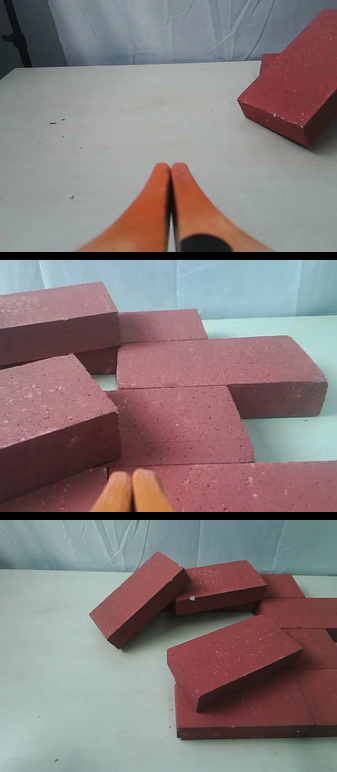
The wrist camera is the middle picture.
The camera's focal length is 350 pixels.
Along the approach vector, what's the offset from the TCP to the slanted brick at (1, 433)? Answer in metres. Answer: 0.132m or so.
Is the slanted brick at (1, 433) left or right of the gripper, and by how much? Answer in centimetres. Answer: Should be 9.5cm to the left.
